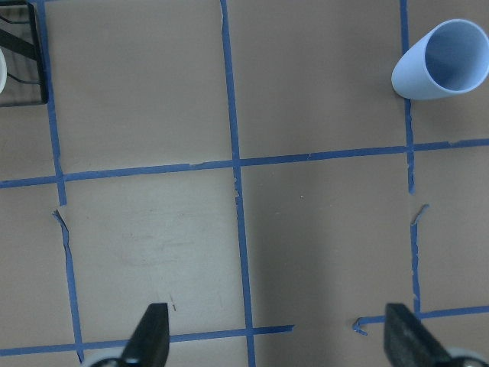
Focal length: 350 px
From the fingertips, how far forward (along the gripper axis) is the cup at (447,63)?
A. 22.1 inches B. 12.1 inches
B.
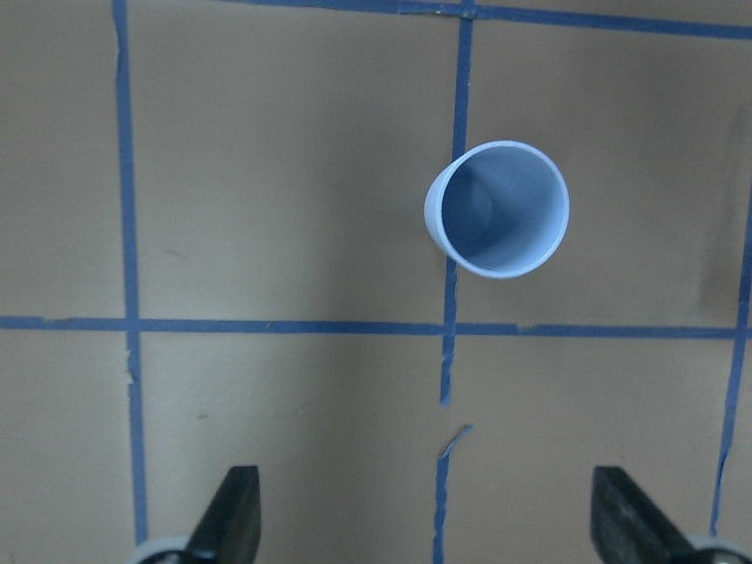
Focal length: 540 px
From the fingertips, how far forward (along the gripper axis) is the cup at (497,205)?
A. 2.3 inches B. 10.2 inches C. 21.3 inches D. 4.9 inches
B.
